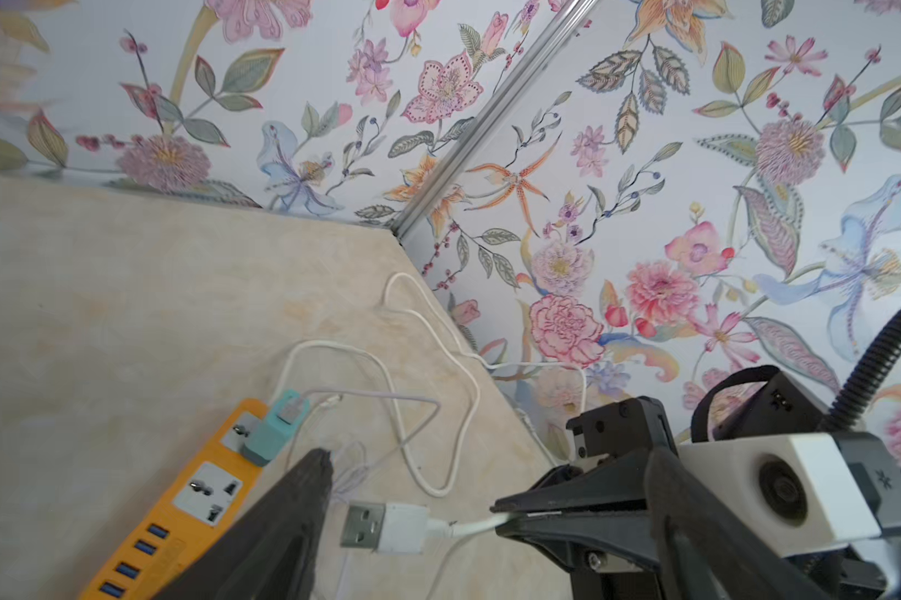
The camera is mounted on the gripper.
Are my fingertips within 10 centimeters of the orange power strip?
no
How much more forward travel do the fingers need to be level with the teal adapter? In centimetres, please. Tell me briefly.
Roughly 14.7 centimeters ahead of the tips.
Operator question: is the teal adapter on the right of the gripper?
no
